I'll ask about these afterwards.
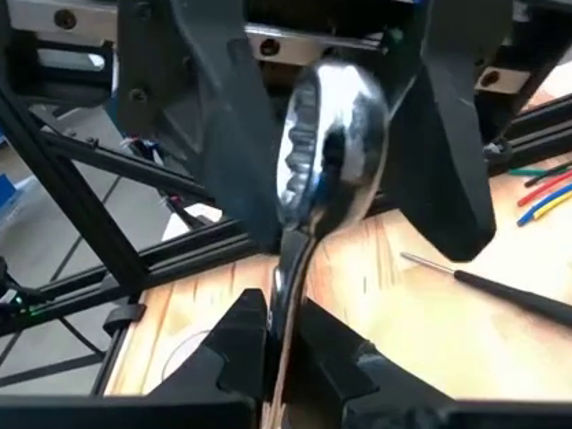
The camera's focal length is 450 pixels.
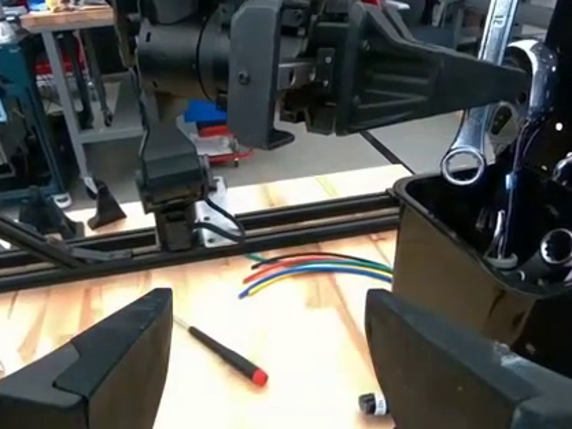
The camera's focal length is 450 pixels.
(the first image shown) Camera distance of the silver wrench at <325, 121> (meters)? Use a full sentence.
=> Along the camera's viewing axis, the silver wrench at <325, 121> is 0.073 m out.
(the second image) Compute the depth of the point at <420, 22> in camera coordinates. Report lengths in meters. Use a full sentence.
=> The distance between the lens and the point at <420, 22> is 3.779 m.
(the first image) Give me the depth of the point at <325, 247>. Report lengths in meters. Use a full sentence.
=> The z-distance from the camera to the point at <325, 247> is 0.496 m.
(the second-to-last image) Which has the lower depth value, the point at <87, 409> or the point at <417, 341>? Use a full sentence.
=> The nearer to the camera, of the point at <87, 409> and the point at <417, 341>, is the point at <87, 409>.
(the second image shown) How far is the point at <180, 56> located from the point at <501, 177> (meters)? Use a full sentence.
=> The 3D distance between the point at <180, 56> and the point at <501, 177> comes to 0.193 m.
